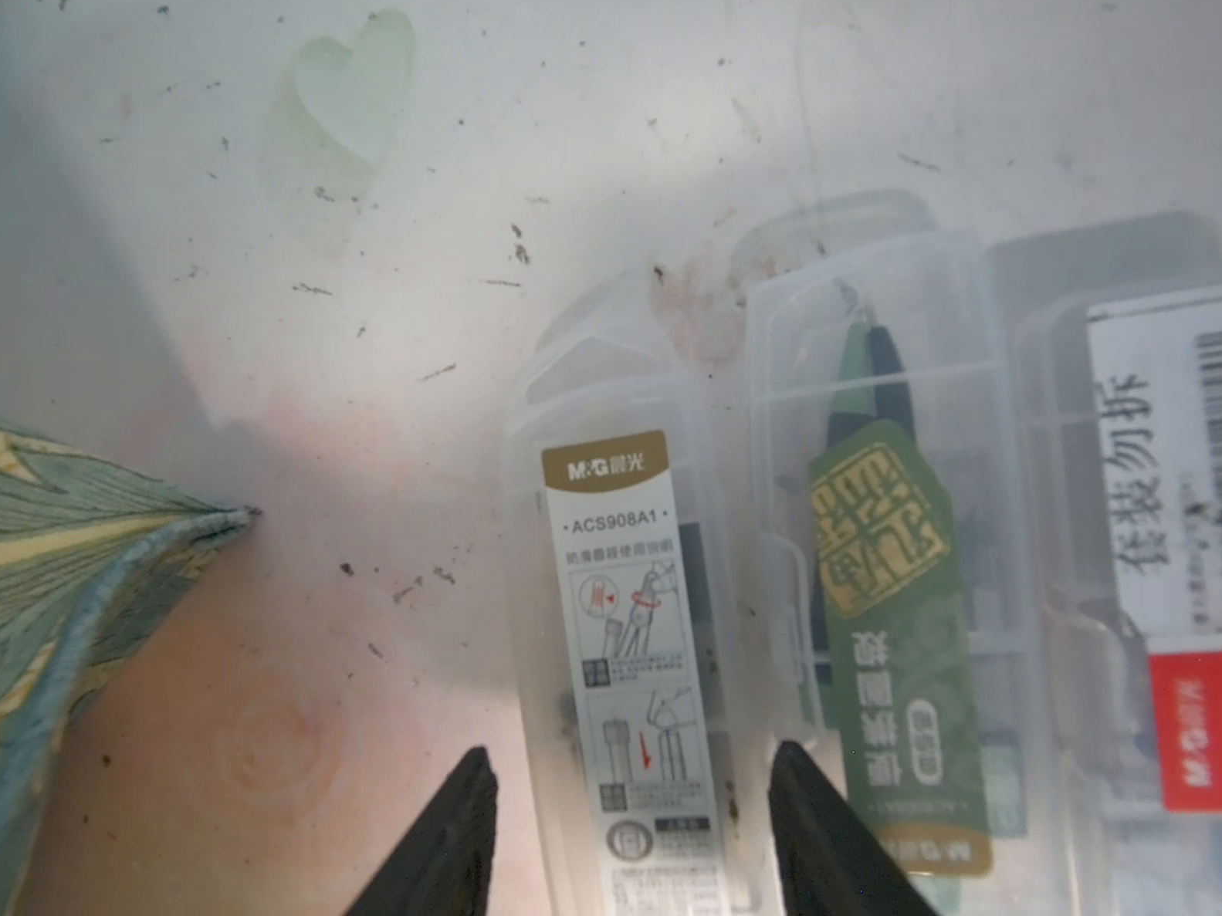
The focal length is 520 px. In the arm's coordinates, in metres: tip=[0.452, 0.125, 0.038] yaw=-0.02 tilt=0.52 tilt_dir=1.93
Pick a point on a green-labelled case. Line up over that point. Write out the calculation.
Green-labelled case: at (891, 591)
Spot straight below the gripper: (623, 761)
Offset right in the picture ~ 0.045 m
Offset up in the picture ~ 0.032 m
Picture right, in the arm's axes = (cos(yaw), sin(yaw)) = (cos(-0.02), sin(-0.02)) = (1.000, -0.020)
Picture up, in the arm's axes = (-sin(yaw), cos(yaw)) = (0.020, 1.000)
Move = offset right * picture right + offset up * picture up = 0.045 * (1.000, -0.020) + 0.032 * (0.020, 1.000) = (0.046, 0.031) m
Target = tip + move = (0.452, 0.125) + (0.046, 0.031) = (0.498, 0.156) m
Distance to move = sqrt(0.046**2 + 0.031**2) = 0.055 m
Lined up already (within 0.02 m)? 0.055 >= 0.02, so no
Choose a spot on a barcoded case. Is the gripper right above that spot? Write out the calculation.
Barcoded case: at (1196, 511)
Spot straight below the gripper: (623, 761)
Offset right in the picture ~ 0.088 m
Offset up in the picture ~ 0.046 m
Picture right, in the arm's axes = (cos(yaw), sin(yaw)) = (cos(-0.02), sin(-0.02)) = (1.000, -0.020)
Picture up, in the arm's axes = (-sin(yaw), cos(yaw)) = (0.020, 1.000)
Move = offset right * picture right + offset up * picture up = 0.088 * (1.000, -0.020) + 0.046 * (0.020, 1.000) = (0.089, 0.044) m
Target = tip + move = (0.452, 0.125) + (0.089, 0.044) = (0.541, 0.169) m
Distance to move = sqrt(0.089**2 + 0.044**2) = 0.099 m
Lined up (within 0.02 m)? 0.099 >= 0.02, so no
